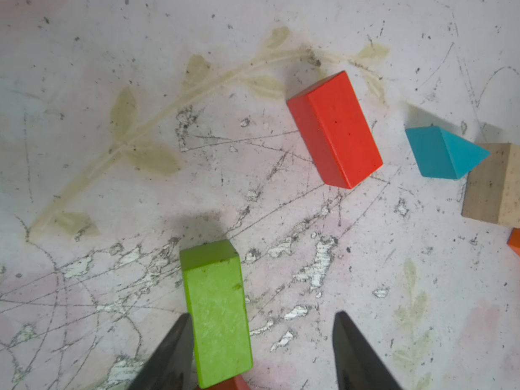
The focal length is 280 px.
### The red block near (326,111), length end to end? (in centimeters)
6.1 cm

### Determine whether the red block near (326,111) is narrower than 5 cm. True or false?
True

### The teal triangle near (467,153) and the green brick near (212,264): distance? (in centimeters)
18.8 cm

### Which is nearer to the camera, would you say: the teal triangle near (467,153) or the red block near (326,111)?
The red block

